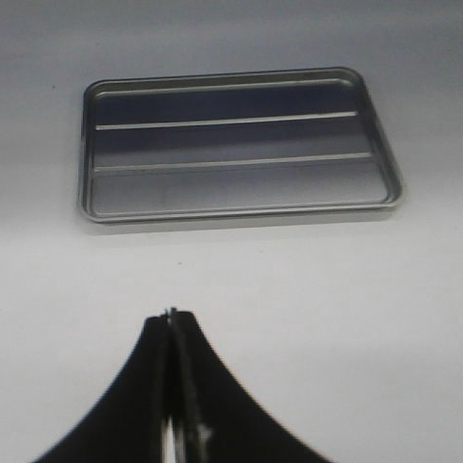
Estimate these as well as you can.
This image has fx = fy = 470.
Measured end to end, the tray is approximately 234 mm.
